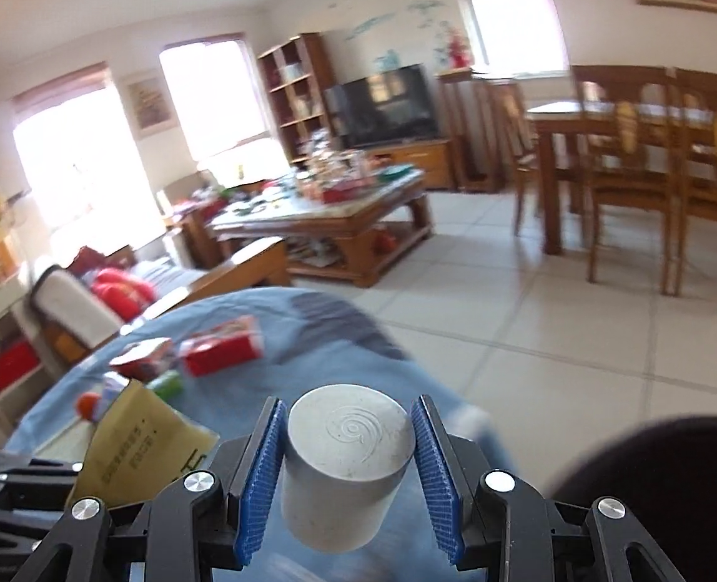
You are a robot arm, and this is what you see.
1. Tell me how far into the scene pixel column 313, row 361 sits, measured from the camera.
0.38 m
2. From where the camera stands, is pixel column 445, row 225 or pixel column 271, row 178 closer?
Pixel column 445, row 225
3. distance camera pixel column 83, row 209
2.78 m
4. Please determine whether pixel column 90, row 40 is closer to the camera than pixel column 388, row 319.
No
